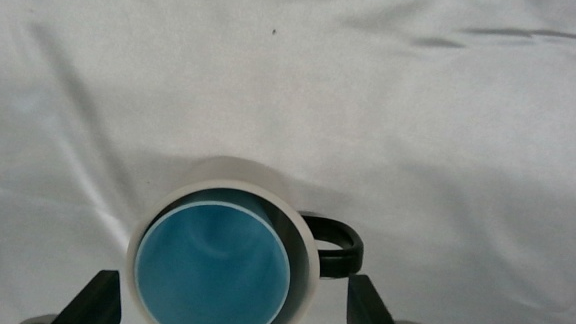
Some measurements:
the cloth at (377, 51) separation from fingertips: 18.0 cm
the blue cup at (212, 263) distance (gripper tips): 8.8 cm
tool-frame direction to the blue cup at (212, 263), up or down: down
